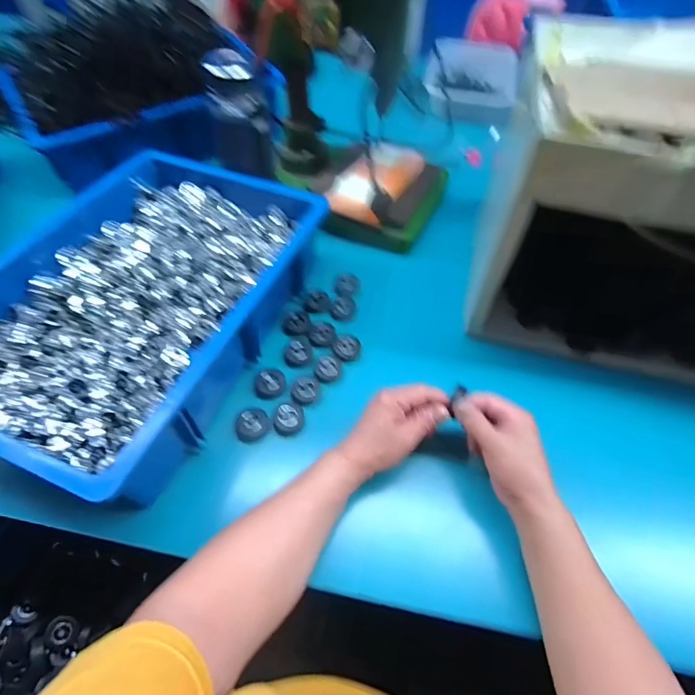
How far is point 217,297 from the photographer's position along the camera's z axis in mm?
530

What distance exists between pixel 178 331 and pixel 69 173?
45.3 centimetres

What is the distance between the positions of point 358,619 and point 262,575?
23.1 centimetres

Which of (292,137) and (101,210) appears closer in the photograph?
(101,210)

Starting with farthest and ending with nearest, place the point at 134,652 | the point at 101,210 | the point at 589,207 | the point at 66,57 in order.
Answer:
the point at 66,57, the point at 101,210, the point at 589,207, the point at 134,652

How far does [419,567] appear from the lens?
1.332 feet

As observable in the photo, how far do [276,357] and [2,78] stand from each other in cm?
79.4

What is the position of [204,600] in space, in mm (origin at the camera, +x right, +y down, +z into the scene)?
(-111, 197, 315)

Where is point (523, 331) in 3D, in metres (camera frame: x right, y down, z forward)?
(0.246, -0.022, 0.564)

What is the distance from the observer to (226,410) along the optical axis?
1.570 ft

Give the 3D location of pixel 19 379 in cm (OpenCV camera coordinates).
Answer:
(-36.9, 3.6, 45.5)

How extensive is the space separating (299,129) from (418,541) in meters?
0.668

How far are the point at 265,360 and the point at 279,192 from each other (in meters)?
0.243

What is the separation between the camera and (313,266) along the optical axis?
59.6cm

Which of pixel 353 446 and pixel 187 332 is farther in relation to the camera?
pixel 187 332

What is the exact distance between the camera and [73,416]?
0.434 metres

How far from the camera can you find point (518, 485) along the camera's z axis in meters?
0.376

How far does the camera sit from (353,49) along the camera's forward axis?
1.794ft

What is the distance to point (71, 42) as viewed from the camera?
69.0cm

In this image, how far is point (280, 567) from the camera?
0.341 m

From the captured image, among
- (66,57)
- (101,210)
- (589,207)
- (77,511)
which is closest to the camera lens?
(589,207)

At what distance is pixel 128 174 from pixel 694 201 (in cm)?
69.7

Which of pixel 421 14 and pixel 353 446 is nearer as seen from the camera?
pixel 353 446
